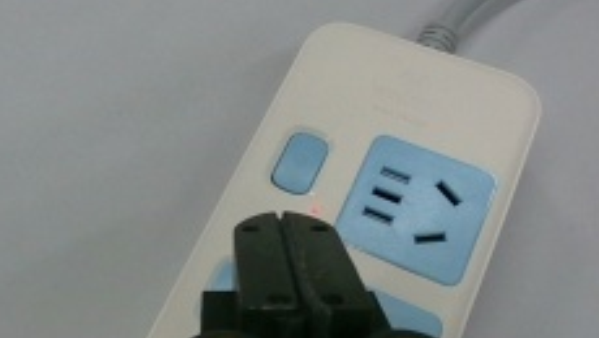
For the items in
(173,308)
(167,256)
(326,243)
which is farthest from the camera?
(167,256)

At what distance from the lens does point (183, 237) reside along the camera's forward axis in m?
0.18

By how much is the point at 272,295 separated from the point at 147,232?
0.11 meters

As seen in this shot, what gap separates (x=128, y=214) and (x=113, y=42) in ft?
0.24

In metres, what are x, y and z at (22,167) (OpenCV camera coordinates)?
(-0.099, -0.001, 0.192)

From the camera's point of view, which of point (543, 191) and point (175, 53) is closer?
point (543, 191)

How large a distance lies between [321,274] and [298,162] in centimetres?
7.2

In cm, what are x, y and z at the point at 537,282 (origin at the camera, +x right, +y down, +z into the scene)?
(7.0, 3.4, 17.4)

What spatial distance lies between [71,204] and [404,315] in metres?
0.12

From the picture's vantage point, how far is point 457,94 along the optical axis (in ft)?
0.55

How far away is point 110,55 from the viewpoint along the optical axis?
213mm

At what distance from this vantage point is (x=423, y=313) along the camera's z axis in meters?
0.14

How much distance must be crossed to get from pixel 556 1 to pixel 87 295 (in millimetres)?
193

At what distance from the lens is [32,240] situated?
0.591 feet

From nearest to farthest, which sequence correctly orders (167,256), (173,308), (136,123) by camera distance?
1. (173,308)
2. (167,256)
3. (136,123)

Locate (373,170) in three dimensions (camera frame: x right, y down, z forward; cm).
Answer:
(1.9, 0.1, 15.7)

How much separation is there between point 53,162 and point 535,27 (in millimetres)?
177

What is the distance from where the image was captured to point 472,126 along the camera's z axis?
0.16 metres

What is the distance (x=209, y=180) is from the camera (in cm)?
19.0

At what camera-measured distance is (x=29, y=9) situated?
22.4 cm

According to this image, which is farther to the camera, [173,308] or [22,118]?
[22,118]

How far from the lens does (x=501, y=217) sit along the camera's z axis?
0.498 feet
